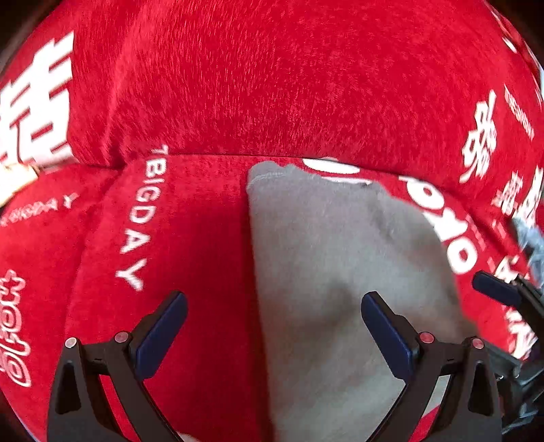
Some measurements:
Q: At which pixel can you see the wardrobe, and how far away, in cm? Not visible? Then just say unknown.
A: unknown
Q: Where in the image can you see the red sofa cover? Not visible? Then just say unknown.
A: <272, 85>
